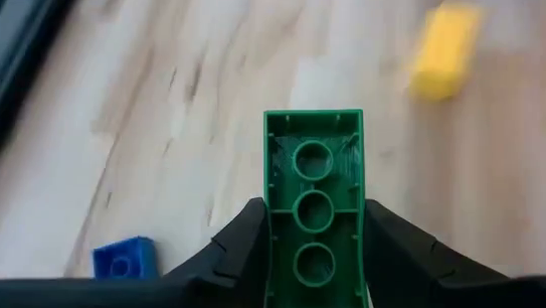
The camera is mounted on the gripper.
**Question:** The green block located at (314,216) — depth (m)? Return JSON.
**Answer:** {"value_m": 0.11}

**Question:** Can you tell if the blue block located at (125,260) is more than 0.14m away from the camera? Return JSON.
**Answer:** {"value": true}

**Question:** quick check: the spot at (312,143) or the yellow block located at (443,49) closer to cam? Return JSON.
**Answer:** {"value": "spot at (312,143)"}

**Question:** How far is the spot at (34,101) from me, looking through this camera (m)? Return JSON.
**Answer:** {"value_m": 0.27}

